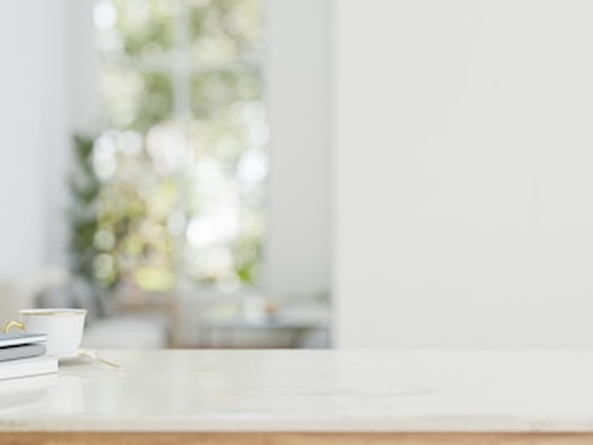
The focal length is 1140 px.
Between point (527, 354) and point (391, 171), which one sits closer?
point (527, 354)

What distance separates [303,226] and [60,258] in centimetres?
175

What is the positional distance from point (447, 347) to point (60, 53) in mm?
5787

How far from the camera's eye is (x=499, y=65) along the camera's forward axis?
9.74 ft

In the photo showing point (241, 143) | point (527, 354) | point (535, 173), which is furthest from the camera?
point (241, 143)

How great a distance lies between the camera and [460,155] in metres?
2.98

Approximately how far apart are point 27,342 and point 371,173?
152cm

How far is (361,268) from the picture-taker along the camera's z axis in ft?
9.86

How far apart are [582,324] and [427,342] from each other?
0.41 metres

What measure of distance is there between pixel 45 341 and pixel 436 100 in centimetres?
155

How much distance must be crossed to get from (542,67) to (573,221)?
0.41 metres

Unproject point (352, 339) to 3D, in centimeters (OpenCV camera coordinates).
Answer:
(15, 31, 303)

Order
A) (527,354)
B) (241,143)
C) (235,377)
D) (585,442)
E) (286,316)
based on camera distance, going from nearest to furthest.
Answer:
(585,442) → (235,377) → (527,354) → (286,316) → (241,143)

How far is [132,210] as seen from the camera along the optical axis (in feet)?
27.3

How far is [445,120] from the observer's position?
298 centimetres

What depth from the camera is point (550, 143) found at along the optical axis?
2954 mm

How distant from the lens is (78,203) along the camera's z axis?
7970 millimetres

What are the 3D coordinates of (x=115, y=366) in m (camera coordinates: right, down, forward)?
(-0.27, 0.22, 1.74)

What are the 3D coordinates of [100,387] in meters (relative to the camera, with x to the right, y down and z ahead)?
(-0.26, 0.22, 1.54)

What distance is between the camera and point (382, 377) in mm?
1611

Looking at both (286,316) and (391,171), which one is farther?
(286,316)

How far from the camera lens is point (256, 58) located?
8382mm

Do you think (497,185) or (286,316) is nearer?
(497,185)
